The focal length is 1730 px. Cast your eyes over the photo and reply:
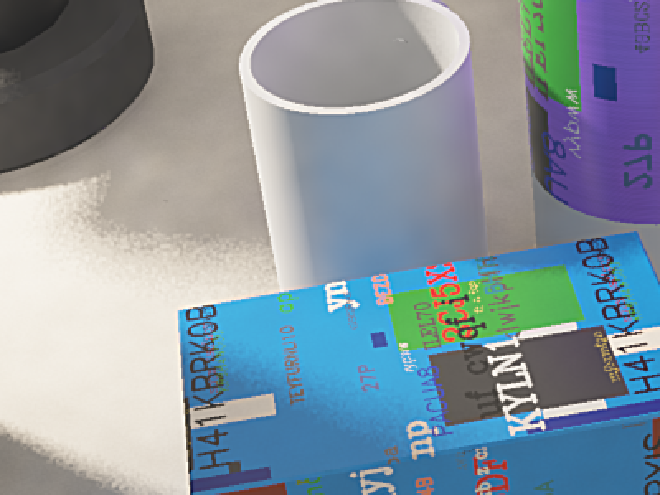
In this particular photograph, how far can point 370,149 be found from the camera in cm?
47.4

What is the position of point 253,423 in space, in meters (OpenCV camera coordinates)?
(-0.019, 0.043, 0.427)

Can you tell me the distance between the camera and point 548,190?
1.693ft

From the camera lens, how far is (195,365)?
44.7cm

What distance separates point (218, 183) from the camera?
0.614m

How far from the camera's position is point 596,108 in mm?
480

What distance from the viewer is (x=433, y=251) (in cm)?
50.1

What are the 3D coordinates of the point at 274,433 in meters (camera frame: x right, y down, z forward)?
(-0.014, 0.045, 0.423)

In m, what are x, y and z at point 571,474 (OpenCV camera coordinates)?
(0.059, 0.055, 0.419)

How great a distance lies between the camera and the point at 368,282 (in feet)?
1.527

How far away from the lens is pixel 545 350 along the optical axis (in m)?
0.434

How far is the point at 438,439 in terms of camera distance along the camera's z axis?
1.357ft
